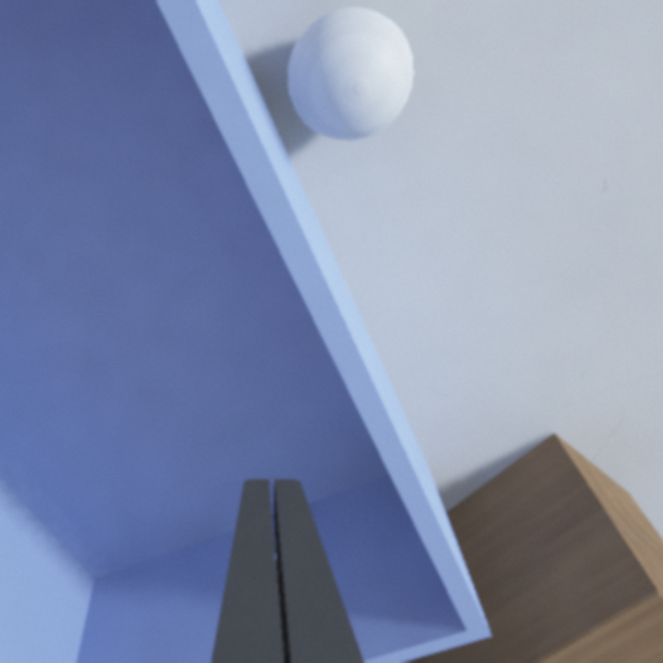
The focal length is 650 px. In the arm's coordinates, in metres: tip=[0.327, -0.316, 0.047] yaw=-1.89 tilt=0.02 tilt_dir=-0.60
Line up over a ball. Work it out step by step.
Ball: at (350, 74)
Going straight down, the gripper lands at: (253, 254)
Gap right in the image ≈ 0.023 m
Gap up in the image ≈ 0.065 m
Image right, in the arm's axes = (cos(yaw), sin(yaw)) = (cos(-1.89), sin(-1.89)) = (-0.314, -0.949)
Image up, in the arm's axes = (-sin(yaw), cos(yaw)) = (0.949, -0.314)
Move = gap right × image right + gap up × image up = 0.023 × (-0.314, -0.949) + 0.065 × (0.949, -0.314) = (0.054, -0.042) m
New position = tip + move = (0.327, -0.316) + (0.054, -0.042) = (0.381, -0.358) m
Length of the move = √(0.054² + (-0.042)²) = 0.068 m
Lined up to begin with (within 0.02 m)? 0.068 ≥ 0.02, so no
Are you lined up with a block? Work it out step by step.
Block: at (575, 571)
Going straight down, the gripper lands at: (253, 254)
Gap right in the image ≈ 0.117 m
Gap up in the image ≈ -0.100 m
Image right, in the arm's axes = (cos(yaw), sin(yaw)) = (cos(-1.89), sin(-1.89)) = (-0.314, -0.949)
Image up, in the arm's axes = (-sin(yaw), cos(yaw)) = (0.949, -0.314)
Move = gap right × image right + gap up × image up = 0.117 × (-0.314, -0.949) + (-0.100) × (0.949, -0.314) = (-0.132, -0.080) m
New position = tip + move = (0.327, -0.316) + (-0.132, -0.080) = (0.195, -0.396) m
Length of the move = √((-0.132)² + (-0.080)²) = 0.154 m
Lined up (within 0.02 m)? 0.154 ≥ 0.02, so no
